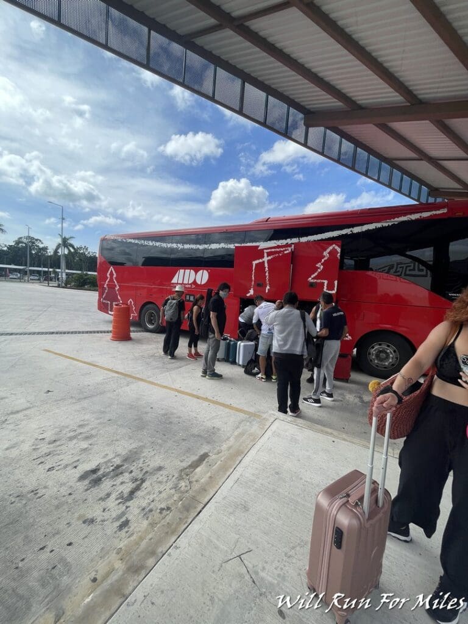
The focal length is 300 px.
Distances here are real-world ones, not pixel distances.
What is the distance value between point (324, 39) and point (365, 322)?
600 centimetres

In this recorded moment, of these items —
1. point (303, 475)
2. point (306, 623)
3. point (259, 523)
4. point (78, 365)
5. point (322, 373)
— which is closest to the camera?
point (306, 623)

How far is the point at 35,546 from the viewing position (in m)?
1.99

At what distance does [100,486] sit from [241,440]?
4.64ft

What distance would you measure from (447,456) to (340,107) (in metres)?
10.0

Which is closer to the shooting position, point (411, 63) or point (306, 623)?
point (306, 623)

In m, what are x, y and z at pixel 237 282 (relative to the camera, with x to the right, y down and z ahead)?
(0.10, -0.77, 7.71)

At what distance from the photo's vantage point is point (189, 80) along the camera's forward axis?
733 centimetres

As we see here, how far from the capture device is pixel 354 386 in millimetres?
6000

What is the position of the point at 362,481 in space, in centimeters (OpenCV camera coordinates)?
(73, 97, 170)

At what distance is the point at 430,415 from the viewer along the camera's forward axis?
68.5 inches

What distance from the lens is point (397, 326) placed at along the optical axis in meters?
6.06

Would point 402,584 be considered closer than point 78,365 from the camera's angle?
Yes

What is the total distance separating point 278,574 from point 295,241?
6.39m

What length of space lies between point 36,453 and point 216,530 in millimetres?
2119

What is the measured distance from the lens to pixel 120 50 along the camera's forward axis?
6375 millimetres

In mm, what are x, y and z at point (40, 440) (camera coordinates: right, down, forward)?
(-2114, 1408, 3254)

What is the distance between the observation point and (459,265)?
18.2ft

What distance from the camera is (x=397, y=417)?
5.83ft

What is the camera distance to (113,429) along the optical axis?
3582mm

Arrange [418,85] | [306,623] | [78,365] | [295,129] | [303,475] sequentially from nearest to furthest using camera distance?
[306,623] → [303,475] → [78,365] → [418,85] → [295,129]

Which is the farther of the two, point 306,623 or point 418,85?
point 418,85

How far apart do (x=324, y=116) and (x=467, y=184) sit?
8237 millimetres
